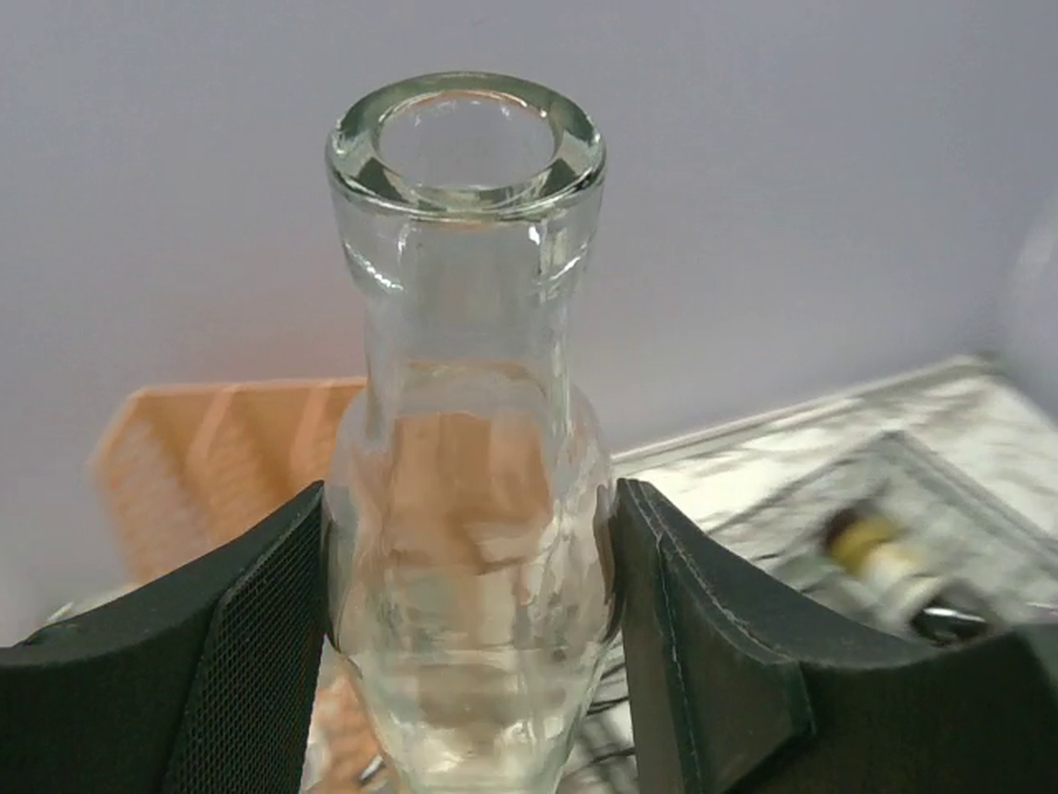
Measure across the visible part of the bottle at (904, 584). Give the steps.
Real size ≈ 5.9 cm
Edge pixels: (880, 614), (925, 561)
Size in pixels = √((925 − 880)² + (614 − 561)²) = 70 px
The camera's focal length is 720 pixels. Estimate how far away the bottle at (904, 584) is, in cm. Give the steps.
Depth = focal length × real size ÷ size in pixels = 720 × 5.9 ÷ 70 = 60.7 cm
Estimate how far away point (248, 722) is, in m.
0.086
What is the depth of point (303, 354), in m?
0.659
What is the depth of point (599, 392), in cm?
79.0
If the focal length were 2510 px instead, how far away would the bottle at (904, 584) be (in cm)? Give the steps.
Depth = focal length × real size ÷ size in pixels = 2510 × 5.9 ÷ 70 = 211.6 cm
